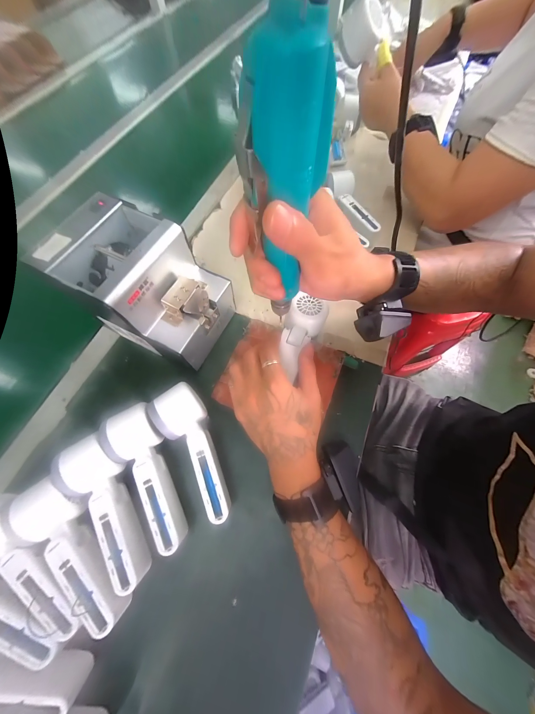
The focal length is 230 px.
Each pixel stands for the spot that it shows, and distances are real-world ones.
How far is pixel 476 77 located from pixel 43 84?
144.2cm

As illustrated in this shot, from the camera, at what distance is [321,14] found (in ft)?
0.283

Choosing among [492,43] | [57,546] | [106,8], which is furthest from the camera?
[106,8]

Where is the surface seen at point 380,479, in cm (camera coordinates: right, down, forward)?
(19.5, 21.3, 39.4)

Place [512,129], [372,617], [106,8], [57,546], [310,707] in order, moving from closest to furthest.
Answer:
[372,617] < [57,546] < [512,129] < [310,707] < [106,8]

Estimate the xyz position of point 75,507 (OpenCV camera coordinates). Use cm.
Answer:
(-21.3, 16.6, 25.2)

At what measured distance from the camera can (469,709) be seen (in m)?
0.180

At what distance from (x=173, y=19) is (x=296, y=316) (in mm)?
1615

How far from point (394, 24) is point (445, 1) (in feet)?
2.069

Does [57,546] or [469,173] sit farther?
[469,173]

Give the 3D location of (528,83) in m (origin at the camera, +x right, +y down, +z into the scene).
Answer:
(0.362, -0.378, 0.315)

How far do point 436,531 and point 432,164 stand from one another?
0.568 metres

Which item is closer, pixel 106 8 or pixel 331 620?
pixel 331 620

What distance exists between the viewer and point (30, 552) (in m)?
0.237

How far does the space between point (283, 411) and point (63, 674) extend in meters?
0.318

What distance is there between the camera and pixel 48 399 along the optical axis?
34.2 centimetres

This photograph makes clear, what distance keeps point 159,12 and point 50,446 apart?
4.942 feet

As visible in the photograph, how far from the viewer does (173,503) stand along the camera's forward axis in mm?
269

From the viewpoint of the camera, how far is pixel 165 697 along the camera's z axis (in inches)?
9.15

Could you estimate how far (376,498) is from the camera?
15.07 inches

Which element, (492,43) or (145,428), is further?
(492,43)

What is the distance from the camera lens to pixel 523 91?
0.320 metres

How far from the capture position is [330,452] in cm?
25.9
